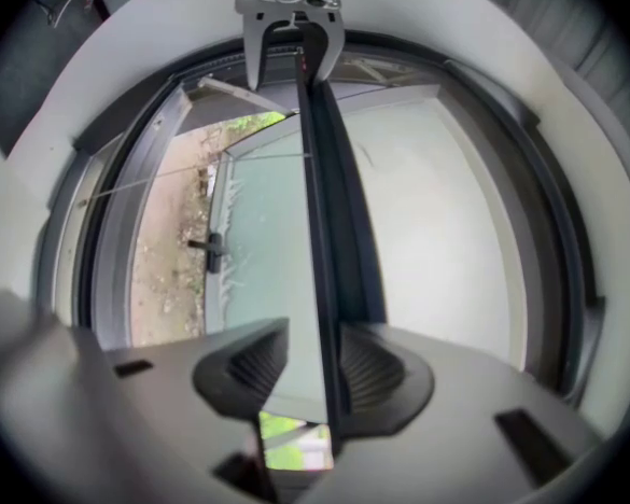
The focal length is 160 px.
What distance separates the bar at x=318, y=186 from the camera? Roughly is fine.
About 13 centimetres
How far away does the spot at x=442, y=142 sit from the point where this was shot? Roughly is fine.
About 30 centimetres
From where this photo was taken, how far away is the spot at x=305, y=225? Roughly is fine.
About 38 centimetres
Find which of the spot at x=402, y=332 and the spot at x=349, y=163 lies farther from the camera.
The spot at x=349, y=163
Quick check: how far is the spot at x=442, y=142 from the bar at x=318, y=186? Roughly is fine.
About 42 centimetres
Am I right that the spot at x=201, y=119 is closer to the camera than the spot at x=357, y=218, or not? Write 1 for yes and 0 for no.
0
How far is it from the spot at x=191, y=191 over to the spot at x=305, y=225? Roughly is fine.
About 168 centimetres
